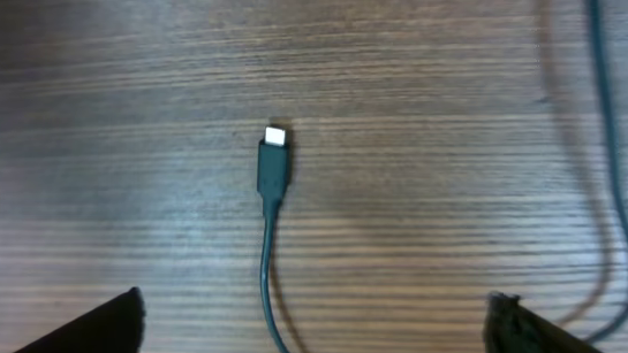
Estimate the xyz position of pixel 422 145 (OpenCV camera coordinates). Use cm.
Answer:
(4.1, -1.2, 14.3)

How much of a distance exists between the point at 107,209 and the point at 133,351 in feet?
0.326

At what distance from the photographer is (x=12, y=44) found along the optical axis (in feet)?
0.452

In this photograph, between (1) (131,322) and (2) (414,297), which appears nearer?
(1) (131,322)

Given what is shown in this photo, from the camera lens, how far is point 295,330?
19.8 centimetres

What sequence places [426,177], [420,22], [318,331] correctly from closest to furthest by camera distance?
[420,22]
[426,177]
[318,331]

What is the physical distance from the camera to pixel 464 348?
0.194 metres

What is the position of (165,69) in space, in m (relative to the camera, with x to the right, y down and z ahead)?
(-0.055, -0.039, 0.137)

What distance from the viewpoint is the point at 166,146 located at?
0.500ft

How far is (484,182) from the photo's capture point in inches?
5.82

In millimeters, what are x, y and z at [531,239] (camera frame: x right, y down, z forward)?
(93, 27, 158)

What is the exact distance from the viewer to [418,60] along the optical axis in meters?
0.128

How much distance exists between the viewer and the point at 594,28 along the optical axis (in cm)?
11.9

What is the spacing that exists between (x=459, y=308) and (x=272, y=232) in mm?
98

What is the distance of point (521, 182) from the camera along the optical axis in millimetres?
146

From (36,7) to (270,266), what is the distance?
137 millimetres

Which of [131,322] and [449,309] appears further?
[449,309]

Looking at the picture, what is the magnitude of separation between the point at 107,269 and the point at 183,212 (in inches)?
2.34

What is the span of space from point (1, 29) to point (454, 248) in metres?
0.198

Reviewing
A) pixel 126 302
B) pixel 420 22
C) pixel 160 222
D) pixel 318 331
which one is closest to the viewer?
pixel 126 302

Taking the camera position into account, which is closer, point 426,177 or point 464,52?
point 464,52

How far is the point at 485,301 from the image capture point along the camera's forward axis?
17.7 cm

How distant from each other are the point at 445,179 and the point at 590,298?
0.315ft
